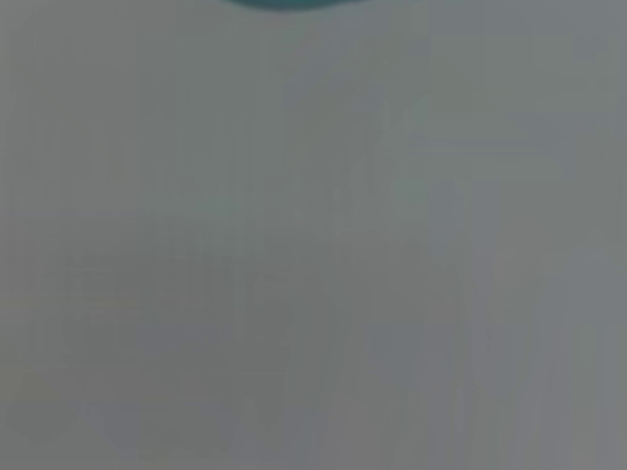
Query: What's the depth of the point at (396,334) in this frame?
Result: Looks like 17.7 in.
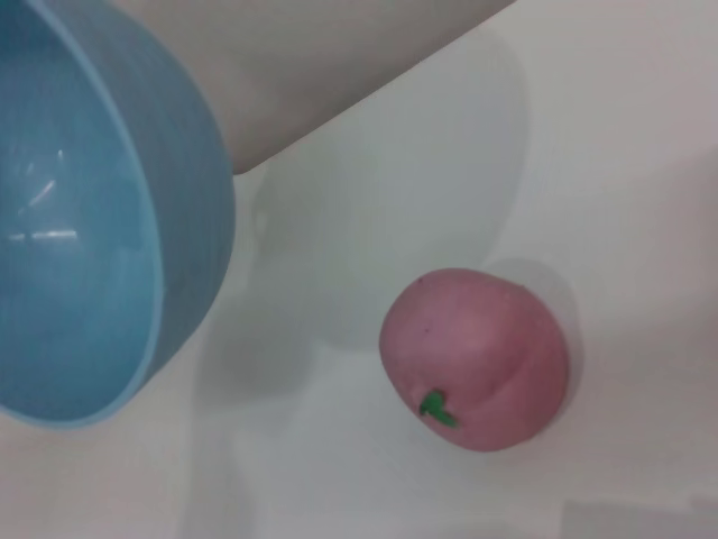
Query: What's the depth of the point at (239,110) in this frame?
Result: Looks like 16.3 in.
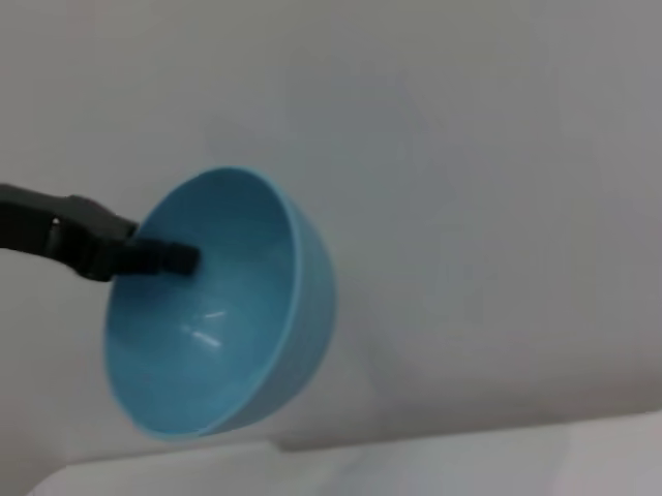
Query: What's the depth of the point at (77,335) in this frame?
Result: Looks like 25.3 in.
